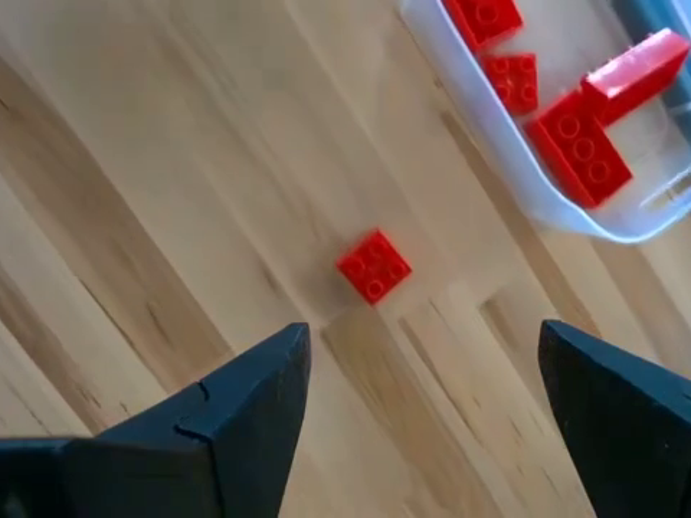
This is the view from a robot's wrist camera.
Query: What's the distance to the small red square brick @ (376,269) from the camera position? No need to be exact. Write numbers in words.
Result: Twenty-seven centimetres
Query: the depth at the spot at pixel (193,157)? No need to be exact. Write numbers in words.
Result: Twenty-seven centimetres
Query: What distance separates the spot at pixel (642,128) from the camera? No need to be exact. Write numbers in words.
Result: Twenty-nine centimetres
